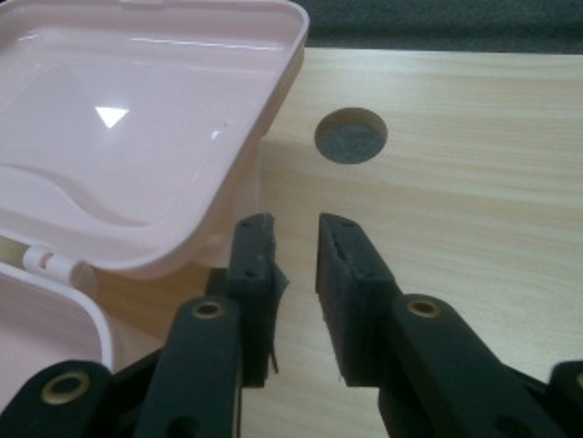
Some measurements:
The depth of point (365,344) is 7.7 cm.
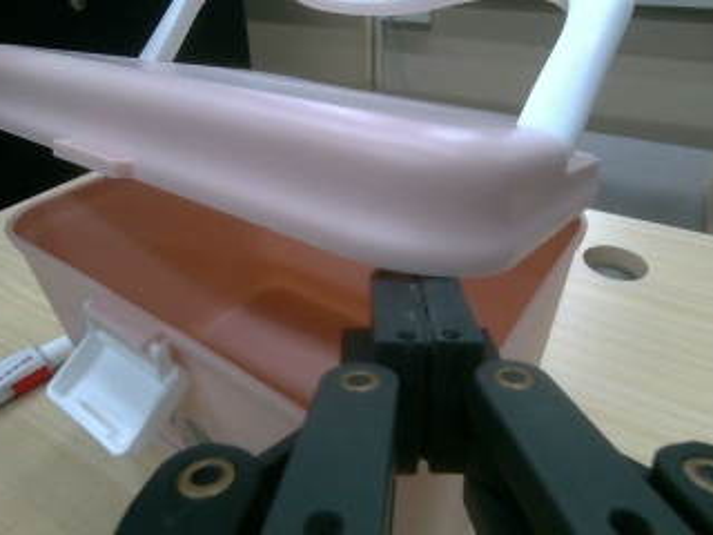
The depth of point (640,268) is 39.3 cm.
